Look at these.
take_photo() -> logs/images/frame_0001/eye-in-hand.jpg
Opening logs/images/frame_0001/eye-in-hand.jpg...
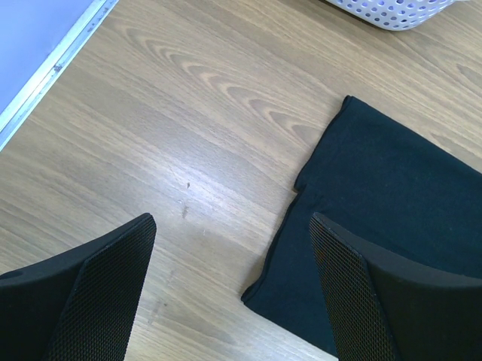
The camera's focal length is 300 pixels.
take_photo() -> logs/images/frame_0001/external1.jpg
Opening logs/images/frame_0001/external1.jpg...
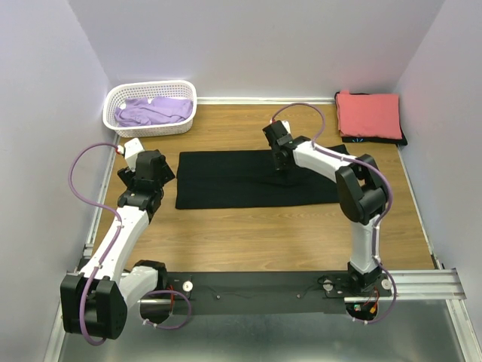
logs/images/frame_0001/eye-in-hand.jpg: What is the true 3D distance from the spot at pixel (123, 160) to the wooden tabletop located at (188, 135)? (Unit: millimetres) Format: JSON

{"value_mm": 66}

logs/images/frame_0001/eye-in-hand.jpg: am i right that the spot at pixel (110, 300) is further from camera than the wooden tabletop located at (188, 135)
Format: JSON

{"value": false}

